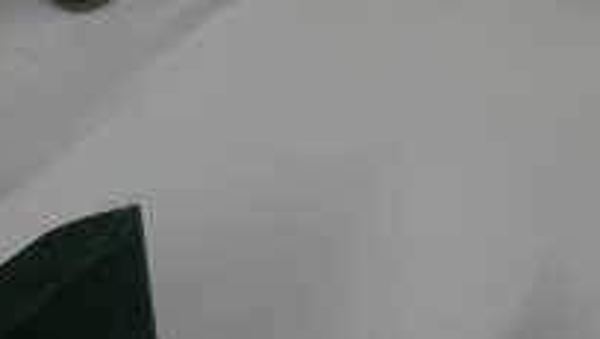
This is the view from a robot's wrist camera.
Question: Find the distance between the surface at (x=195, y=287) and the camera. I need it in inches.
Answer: Around 6.2in.

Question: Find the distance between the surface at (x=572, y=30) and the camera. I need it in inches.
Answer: Around 9.0in.

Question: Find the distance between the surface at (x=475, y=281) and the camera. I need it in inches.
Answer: Around 6.3in.

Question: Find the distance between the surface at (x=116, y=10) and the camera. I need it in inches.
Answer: Around 8.9in.

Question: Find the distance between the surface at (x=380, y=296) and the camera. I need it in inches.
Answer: Around 6.2in.

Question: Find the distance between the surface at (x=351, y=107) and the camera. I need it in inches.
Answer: Around 7.8in.

